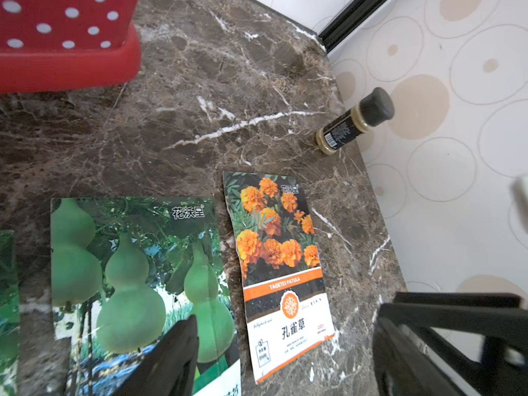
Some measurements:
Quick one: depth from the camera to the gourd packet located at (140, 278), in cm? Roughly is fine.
18 centimeters.

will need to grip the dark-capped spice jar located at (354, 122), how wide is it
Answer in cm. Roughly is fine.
3 centimeters.

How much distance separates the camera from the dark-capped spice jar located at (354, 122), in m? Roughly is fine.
0.33 meters.

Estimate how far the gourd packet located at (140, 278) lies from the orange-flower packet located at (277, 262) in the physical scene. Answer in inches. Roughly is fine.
5 inches.

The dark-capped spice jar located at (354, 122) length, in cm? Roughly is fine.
11 centimeters.

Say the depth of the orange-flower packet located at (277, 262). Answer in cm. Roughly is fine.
26 centimeters.

